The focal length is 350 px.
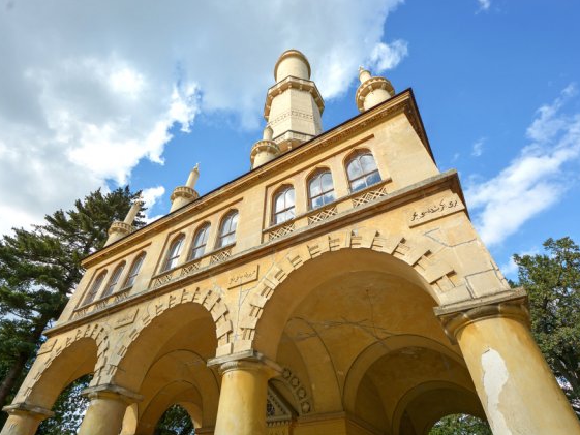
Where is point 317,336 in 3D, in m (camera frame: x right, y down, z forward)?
(0.80, 3.44, 10.23)

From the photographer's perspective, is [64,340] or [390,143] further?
[64,340]

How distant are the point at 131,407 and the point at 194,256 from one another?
7.69 meters

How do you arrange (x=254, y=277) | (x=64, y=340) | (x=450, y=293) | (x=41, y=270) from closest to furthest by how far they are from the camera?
(x=450, y=293)
(x=254, y=277)
(x=64, y=340)
(x=41, y=270)

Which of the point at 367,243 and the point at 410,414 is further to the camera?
the point at 410,414

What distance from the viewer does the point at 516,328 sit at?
4915mm

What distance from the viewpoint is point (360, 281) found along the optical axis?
9.14 meters

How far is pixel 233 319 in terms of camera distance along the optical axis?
766 cm

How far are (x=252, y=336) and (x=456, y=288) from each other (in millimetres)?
3887

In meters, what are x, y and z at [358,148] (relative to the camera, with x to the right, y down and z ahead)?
(1.81, -1.85, 9.48)

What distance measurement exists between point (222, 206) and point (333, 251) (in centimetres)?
518

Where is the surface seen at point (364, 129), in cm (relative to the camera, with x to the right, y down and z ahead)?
(198, -236, 952)

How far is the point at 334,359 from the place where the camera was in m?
10.5

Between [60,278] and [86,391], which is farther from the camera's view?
[60,278]

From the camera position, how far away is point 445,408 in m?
12.9

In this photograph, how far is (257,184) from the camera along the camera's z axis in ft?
36.0

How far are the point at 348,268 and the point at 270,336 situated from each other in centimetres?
227

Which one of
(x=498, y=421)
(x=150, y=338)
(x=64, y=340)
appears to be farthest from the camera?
(x=64, y=340)

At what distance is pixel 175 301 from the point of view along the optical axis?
931 centimetres

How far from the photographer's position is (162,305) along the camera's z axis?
9.54 metres

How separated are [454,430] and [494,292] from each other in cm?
2611

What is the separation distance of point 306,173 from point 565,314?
17423mm

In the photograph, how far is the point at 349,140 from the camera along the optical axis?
31.8 feet
